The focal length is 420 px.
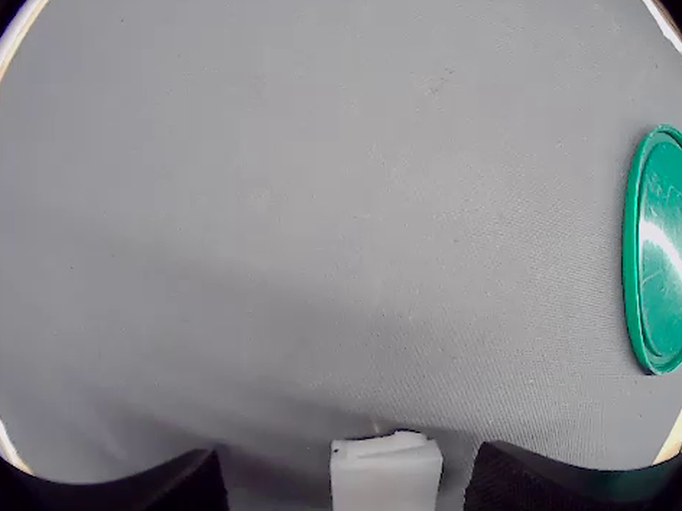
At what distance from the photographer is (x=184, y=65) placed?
0.276ft

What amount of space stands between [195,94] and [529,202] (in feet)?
0.267

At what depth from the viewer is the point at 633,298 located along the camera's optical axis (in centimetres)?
7.9

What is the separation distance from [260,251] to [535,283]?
6.1 cm

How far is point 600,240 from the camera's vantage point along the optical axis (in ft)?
0.272

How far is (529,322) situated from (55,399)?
144mm

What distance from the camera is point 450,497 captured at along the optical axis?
0.084m

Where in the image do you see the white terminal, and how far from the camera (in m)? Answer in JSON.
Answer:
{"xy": [383, 478], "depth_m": 0.074}

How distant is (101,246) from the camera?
8.5 cm

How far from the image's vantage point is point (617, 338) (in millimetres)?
83

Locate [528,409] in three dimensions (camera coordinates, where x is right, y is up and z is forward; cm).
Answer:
(4.6, -3.9, 8.4)

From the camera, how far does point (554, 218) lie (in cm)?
8.3

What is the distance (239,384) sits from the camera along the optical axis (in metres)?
0.085

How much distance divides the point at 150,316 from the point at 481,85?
9.5 cm

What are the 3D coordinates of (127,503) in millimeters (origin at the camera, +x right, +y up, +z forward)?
(-34, -40, 39)
